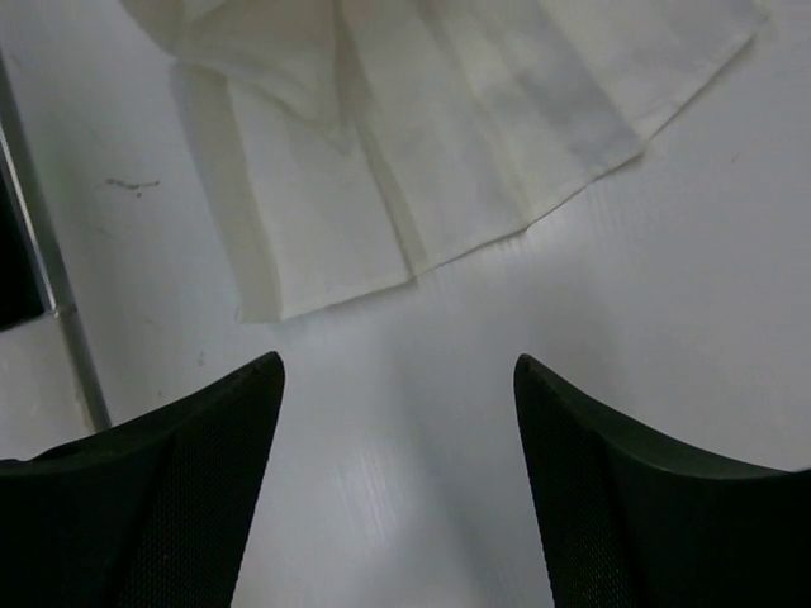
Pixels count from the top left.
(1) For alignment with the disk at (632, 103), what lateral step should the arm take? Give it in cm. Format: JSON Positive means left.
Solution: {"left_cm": null}
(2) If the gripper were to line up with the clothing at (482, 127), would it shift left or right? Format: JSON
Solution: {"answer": "right"}
